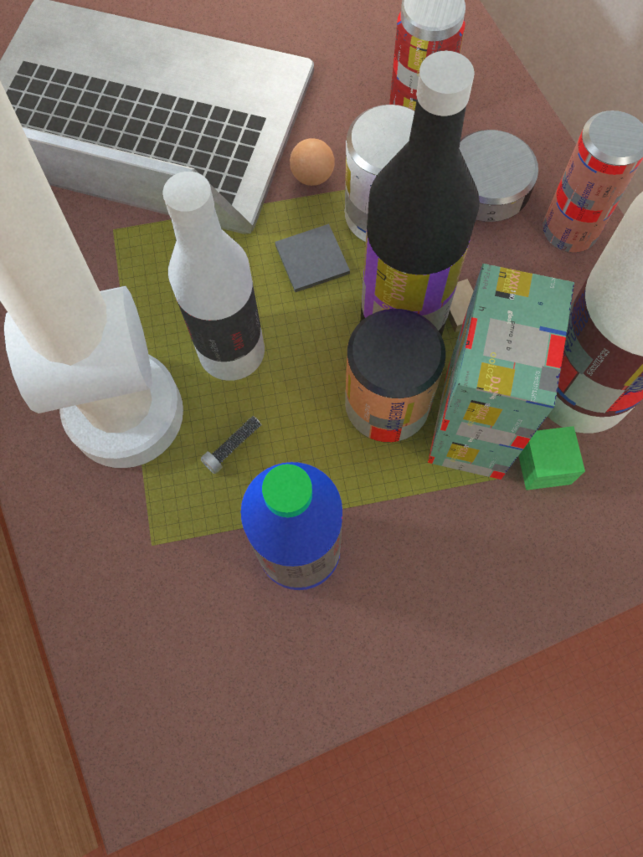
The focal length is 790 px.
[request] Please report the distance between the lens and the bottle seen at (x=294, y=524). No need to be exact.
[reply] 491 mm
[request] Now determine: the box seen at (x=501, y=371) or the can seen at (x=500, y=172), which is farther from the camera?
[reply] the can
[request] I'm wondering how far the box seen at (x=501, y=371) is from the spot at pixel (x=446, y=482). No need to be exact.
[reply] 175 mm
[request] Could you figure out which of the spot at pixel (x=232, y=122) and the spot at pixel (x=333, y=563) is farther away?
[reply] the spot at pixel (x=232, y=122)
